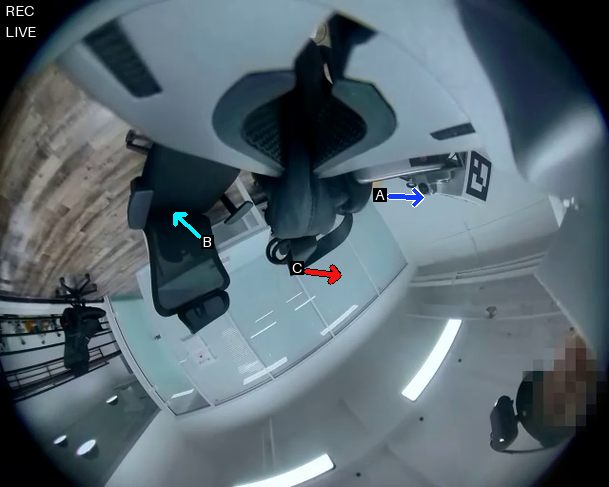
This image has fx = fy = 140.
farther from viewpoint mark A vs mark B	mark A
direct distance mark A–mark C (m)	2.03
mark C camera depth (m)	2.17
